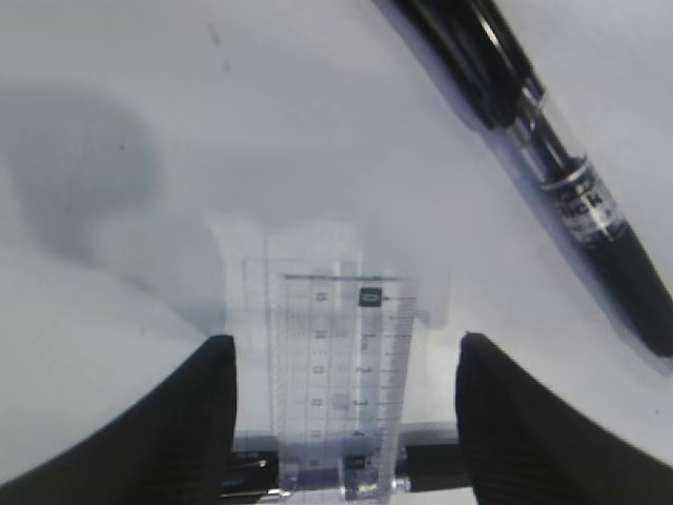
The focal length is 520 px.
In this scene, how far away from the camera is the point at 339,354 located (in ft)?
0.453

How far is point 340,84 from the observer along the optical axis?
0.378 feet

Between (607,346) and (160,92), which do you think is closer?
(160,92)

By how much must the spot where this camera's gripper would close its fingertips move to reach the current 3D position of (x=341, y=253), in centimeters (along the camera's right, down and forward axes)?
(-0.1, -2.7, 0.8)

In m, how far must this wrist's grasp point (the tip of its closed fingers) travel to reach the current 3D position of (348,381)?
0.022

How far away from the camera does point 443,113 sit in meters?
0.118

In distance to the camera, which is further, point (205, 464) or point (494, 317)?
point (494, 317)

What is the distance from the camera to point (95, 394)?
140 millimetres

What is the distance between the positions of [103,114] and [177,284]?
4.3cm

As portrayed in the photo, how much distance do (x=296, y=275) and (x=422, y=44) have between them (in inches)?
2.42

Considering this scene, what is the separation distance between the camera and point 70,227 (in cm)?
12.4

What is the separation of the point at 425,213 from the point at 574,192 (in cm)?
3.3

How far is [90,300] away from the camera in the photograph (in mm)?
131

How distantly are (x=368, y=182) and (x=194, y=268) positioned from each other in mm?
48

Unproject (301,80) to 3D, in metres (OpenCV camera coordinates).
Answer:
(-0.008, -0.034, 0.115)

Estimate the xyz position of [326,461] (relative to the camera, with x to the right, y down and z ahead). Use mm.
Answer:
(-3, 63, 144)

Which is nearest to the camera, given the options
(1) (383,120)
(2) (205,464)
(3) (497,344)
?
(2) (205,464)

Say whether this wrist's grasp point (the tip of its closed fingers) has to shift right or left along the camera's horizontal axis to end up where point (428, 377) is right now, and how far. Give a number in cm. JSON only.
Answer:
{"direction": "right", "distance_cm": 2.3}

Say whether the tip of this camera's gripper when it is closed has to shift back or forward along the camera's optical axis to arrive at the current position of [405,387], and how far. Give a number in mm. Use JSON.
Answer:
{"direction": "forward", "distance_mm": 22}

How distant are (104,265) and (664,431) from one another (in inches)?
6.32

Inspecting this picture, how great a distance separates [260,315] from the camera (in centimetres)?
13.4

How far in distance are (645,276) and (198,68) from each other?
0.113 m

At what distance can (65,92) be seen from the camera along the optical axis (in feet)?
0.375

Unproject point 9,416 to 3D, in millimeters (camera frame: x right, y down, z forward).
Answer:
(-89, 49, 142)

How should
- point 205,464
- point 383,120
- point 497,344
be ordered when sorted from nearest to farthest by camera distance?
point 205,464
point 383,120
point 497,344

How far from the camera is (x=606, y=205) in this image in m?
0.116
